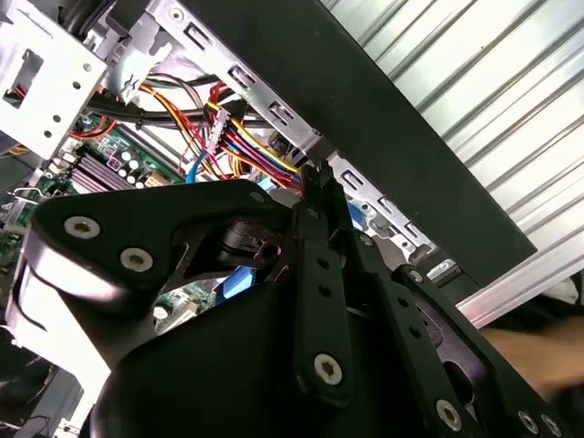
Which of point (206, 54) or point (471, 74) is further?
point (471, 74)

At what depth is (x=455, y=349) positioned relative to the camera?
4.18 inches

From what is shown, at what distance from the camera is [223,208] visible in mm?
104

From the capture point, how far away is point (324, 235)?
113 mm

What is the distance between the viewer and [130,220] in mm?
82

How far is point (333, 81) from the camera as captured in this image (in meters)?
0.147

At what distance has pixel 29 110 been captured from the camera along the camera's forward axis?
16.2 centimetres

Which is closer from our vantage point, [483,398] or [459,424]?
[459,424]

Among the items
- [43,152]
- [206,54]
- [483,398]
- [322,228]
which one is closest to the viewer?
[483,398]

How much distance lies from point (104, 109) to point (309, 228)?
0.205 metres

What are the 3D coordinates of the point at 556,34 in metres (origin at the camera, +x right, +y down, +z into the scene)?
(0.218, -0.151, 0.294)

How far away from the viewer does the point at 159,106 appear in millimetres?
317

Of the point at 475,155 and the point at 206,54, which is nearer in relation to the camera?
the point at 206,54

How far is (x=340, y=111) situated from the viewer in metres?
0.154

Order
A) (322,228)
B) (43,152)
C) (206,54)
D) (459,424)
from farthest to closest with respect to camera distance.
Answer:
(43,152), (206,54), (322,228), (459,424)

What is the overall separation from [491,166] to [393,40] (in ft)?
0.529

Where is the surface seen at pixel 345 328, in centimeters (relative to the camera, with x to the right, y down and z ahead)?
(1.1, 2.4, 7.6)

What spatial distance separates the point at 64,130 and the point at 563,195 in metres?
0.442

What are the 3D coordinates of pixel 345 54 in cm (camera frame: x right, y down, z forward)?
(2.2, -6.4, 14.2)

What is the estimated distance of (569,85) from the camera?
316mm

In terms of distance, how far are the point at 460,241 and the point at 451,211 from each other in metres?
0.020

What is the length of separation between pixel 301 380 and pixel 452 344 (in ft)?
0.221

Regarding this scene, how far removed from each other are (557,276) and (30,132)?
524 millimetres
